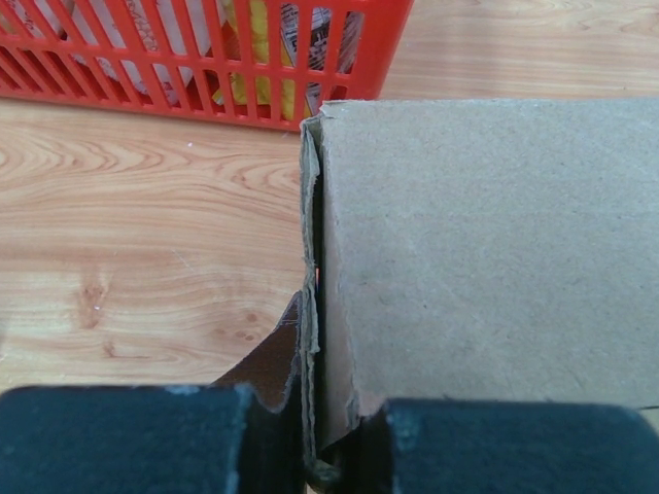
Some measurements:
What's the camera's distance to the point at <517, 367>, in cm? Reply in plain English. The estimated depth of the point at <517, 367> from the camera is 6.4 cm.
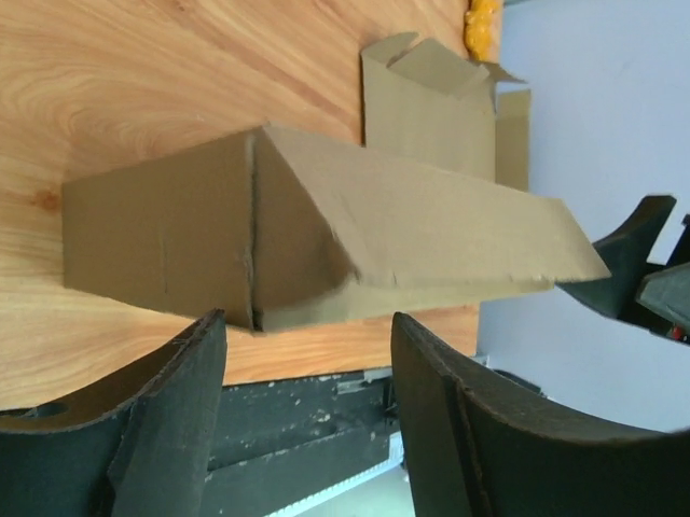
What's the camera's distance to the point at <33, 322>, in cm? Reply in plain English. The estimated depth of the point at <33, 322> from the camera is 24.4 cm.
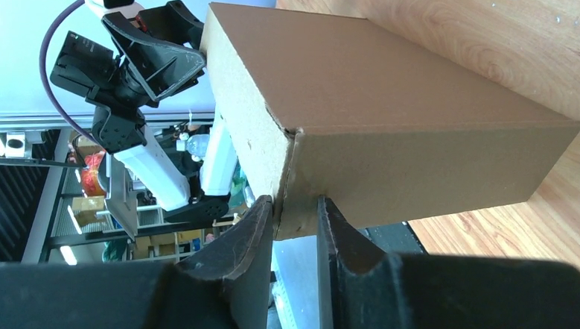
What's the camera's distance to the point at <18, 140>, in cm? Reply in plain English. The estimated depth of the point at <18, 140> from the camera is 77.3 cm.
